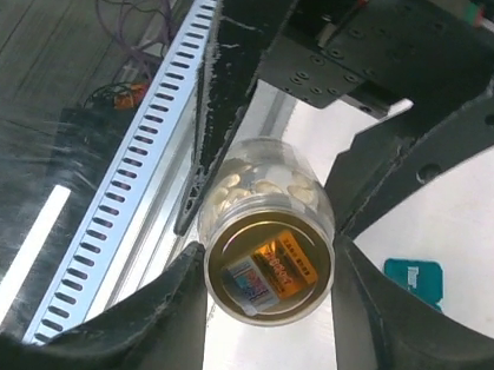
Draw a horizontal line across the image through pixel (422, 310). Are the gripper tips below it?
No.
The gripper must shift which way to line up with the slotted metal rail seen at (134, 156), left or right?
That's left.
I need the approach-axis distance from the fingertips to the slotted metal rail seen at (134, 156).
Around 186 millimetres forward.
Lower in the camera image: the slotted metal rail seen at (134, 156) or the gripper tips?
The gripper tips are lower in the camera image.
